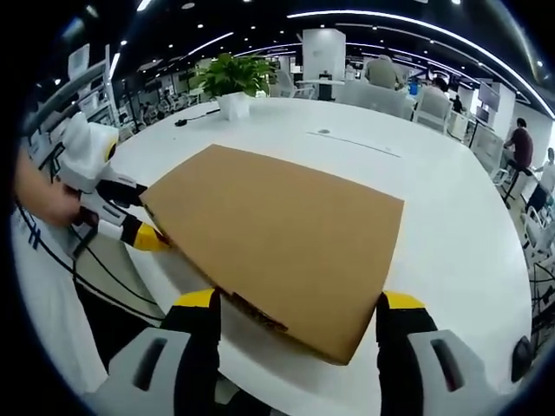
The estimated depth of the surface at (231, 243) from the camera is 13 cm.
The camera sees the surface at (324, 107) at a depth of 87 cm.
The surface at (361, 122) has a depth from the camera of 66 cm.
